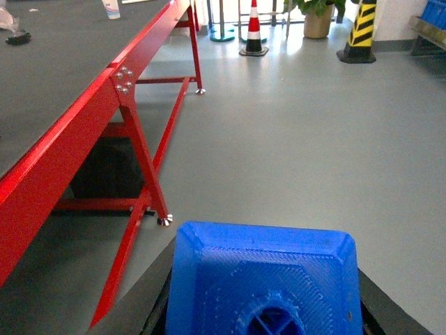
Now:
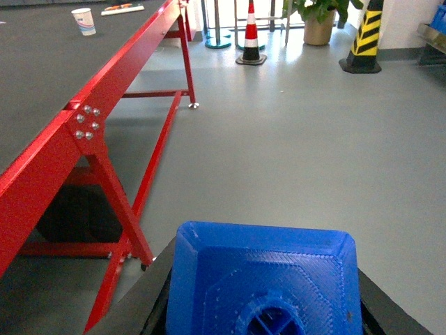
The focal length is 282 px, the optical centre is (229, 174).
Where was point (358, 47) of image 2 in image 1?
[354, 39]
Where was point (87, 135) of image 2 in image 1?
[124, 89]
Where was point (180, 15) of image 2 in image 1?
[189, 6]
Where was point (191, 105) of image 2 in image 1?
[198, 90]
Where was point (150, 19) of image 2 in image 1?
[165, 7]
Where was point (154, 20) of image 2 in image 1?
[168, 8]
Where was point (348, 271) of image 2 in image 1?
on the gripper
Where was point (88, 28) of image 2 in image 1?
[114, 13]
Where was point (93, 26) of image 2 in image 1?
[118, 11]
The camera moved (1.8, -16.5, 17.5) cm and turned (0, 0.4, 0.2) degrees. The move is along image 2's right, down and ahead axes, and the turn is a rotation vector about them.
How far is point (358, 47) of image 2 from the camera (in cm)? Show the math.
Match in image 1: (354, 39)
Lens distortion: small
Without the rotation = (354, 39) rotated by (0, -0.4, -0.2) degrees = (351, 39)
Shift in y = 39 - 47 = -8 px, too small to triangulate
Depth by eye ≈ 255.8 cm
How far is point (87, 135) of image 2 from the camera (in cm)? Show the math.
Match in image 1: (124, 89)
Lens distortion: small
Without the rotation = (124, 89) rotated by (0, -0.4, -0.2) degrees = (121, 89)
Shift in y = 89 - 135 = -46 px
Pixels from centre = 89 - 174 = -85 px
Depth = (focal length · move down - pixels from centre · move ahead) / shift = (282 · (-16.5) - (-85) · 17.5) / (-46) = (-4653 - (-1487.5)) / (-46) = -3165.5 / (-46) = 68.8 cm
